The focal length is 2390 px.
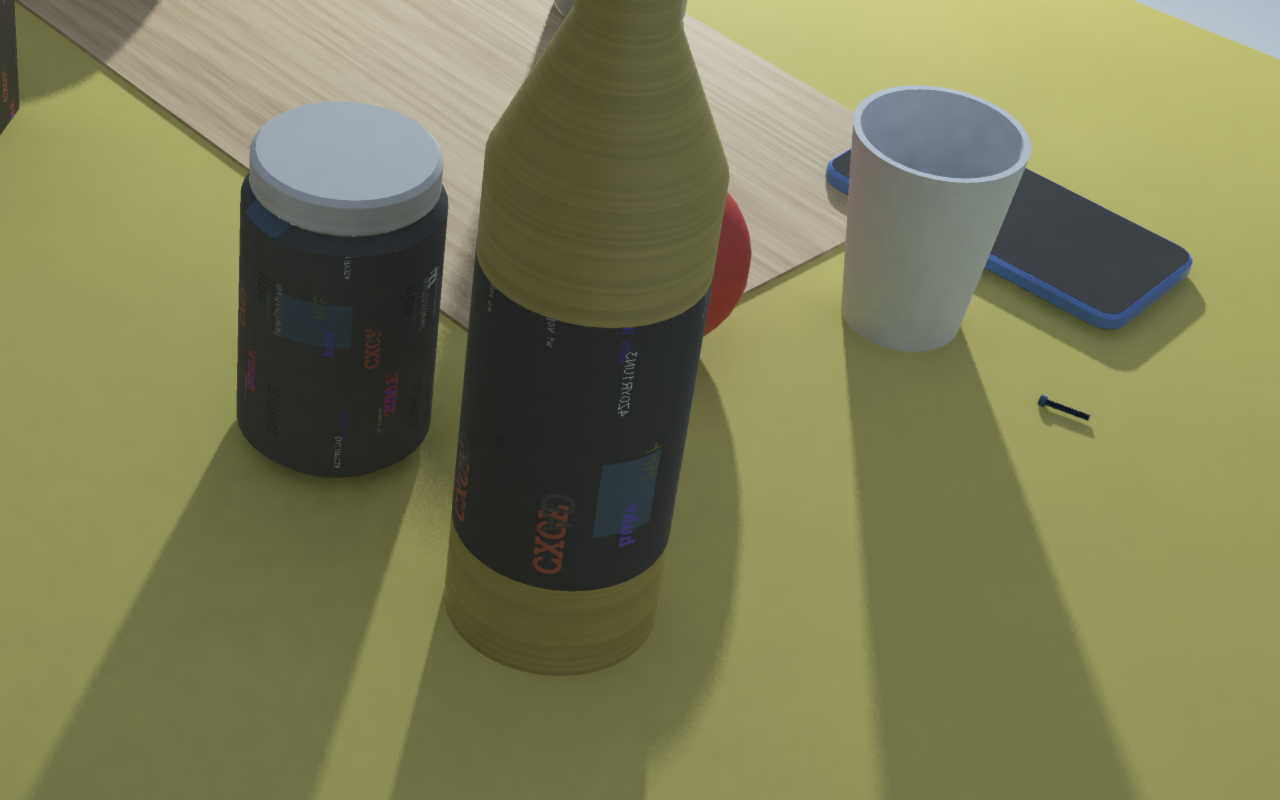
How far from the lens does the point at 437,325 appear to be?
2.884 ft

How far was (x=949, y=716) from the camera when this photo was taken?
829mm

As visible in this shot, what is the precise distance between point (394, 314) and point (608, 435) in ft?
0.404

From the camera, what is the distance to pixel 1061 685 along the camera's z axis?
2.783ft

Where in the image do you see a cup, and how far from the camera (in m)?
(924, 217), 0.944 m

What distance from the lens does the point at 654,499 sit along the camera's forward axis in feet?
2.587

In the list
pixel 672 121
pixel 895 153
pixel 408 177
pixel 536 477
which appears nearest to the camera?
pixel 672 121

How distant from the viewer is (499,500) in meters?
0.782

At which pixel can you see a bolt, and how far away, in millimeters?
(1062, 408), 972 millimeters

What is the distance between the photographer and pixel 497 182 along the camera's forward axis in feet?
2.364

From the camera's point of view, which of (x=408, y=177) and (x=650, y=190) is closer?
(x=650, y=190)

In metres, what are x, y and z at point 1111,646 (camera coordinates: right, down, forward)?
(0.171, 0.090, 0.867)

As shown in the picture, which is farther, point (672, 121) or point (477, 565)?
point (477, 565)

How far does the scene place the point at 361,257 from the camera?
0.822 metres

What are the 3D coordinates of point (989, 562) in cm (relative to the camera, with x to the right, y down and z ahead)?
(13.1, 6.1, 89.6)

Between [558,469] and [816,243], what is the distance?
1.031 ft

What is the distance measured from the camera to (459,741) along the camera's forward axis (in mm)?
793

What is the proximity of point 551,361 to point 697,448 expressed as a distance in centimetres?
19.8

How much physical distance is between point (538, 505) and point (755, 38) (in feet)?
1.554
